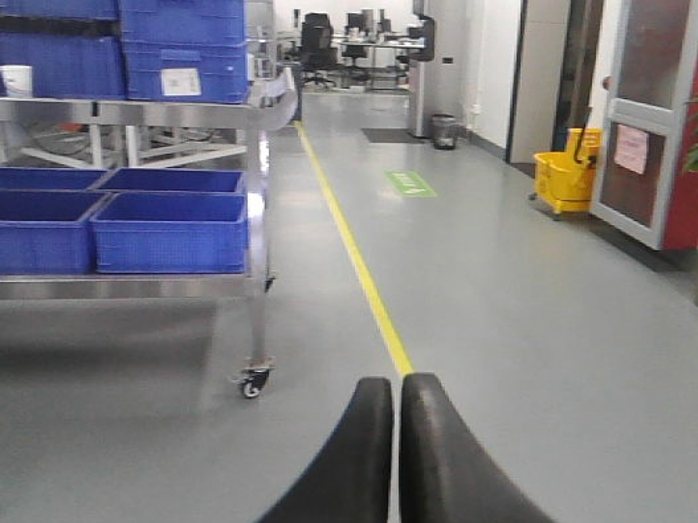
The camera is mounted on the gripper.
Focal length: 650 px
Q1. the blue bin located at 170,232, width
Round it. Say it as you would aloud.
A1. Forty centimetres

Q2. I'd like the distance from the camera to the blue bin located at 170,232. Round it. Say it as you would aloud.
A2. One hundred eighty-three centimetres

